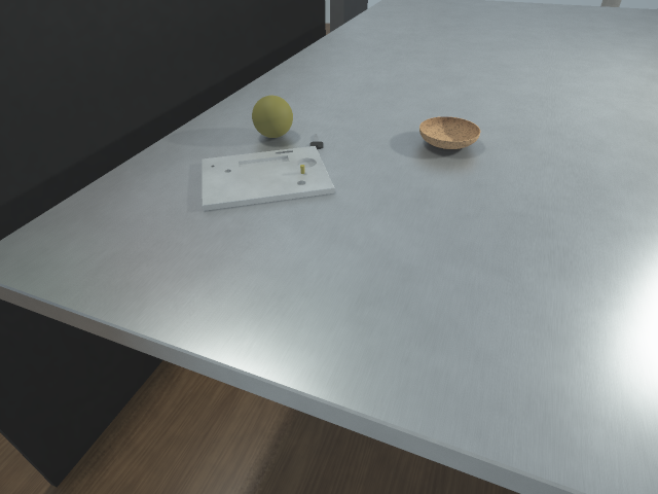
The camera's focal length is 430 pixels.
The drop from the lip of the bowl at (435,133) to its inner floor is 22mm.
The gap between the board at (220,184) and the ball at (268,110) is 40mm.
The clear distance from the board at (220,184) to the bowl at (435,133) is 165mm.
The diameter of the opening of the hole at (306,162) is 29mm.
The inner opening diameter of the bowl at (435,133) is 91mm.
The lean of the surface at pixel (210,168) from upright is 90°.
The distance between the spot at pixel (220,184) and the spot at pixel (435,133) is 361mm.
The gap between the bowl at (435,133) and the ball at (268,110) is 204mm.
